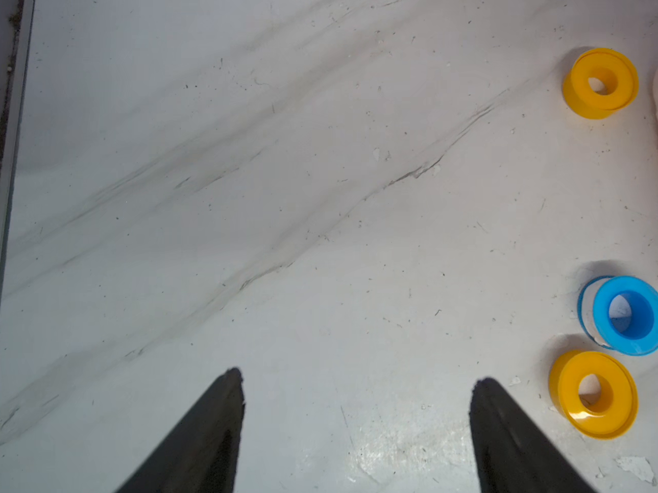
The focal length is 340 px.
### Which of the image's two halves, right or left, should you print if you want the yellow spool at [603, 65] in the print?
right

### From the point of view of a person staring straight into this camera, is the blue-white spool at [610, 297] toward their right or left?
left

